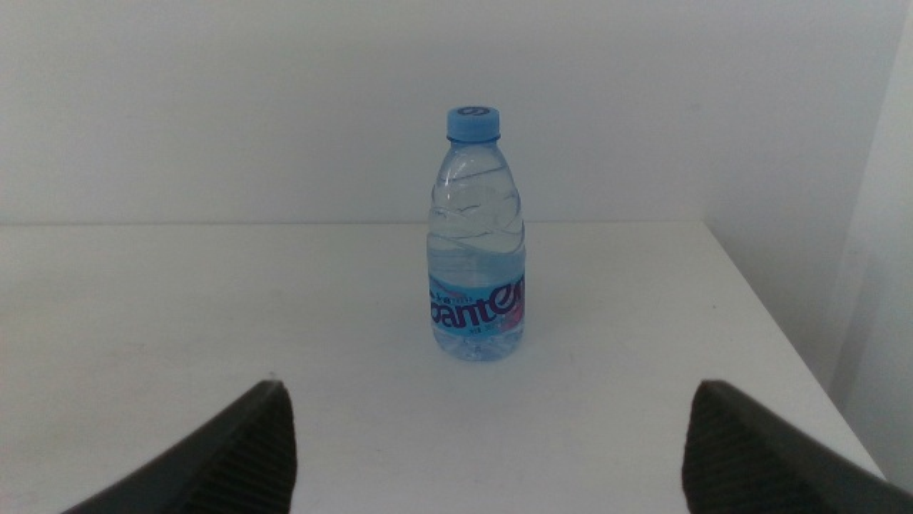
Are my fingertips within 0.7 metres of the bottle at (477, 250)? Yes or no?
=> Yes
